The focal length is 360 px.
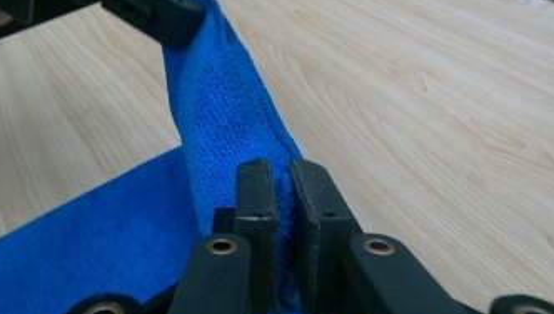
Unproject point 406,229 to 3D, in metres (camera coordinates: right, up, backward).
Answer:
(0.072, -0.041, -0.209)

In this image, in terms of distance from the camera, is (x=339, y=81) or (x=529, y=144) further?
(x=339, y=81)

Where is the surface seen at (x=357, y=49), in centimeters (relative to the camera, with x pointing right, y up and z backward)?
(6.9, 9.3, -32.1)

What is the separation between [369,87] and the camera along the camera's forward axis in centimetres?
28.8

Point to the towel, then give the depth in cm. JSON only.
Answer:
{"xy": [227, 116], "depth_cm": 11.6}

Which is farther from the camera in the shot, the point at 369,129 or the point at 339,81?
the point at 339,81

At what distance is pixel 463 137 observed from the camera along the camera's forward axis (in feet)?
0.833

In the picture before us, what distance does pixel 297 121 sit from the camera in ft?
0.873

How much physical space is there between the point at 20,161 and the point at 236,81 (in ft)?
0.686

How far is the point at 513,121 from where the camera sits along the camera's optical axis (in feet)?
0.864

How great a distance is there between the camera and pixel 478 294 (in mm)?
186

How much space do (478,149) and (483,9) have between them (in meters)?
0.183

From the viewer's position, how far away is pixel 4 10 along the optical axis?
140mm

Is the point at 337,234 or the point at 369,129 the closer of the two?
the point at 337,234

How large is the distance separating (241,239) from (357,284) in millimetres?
23

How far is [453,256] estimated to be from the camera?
0.199 metres

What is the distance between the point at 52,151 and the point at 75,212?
72 mm

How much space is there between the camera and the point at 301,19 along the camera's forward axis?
355 millimetres
